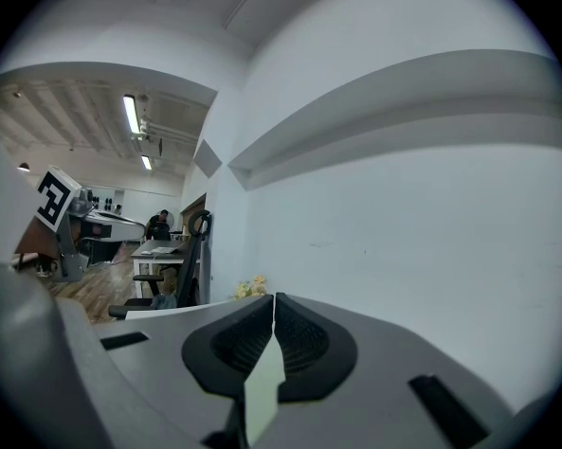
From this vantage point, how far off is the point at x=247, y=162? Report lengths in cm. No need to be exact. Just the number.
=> 83
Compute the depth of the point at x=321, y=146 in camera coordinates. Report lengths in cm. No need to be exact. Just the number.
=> 52
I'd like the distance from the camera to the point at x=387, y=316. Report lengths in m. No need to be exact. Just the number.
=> 0.30
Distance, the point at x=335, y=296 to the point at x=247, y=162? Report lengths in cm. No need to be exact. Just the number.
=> 83
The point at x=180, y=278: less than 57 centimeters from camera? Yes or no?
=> no
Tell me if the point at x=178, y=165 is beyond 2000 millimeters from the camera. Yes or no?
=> yes
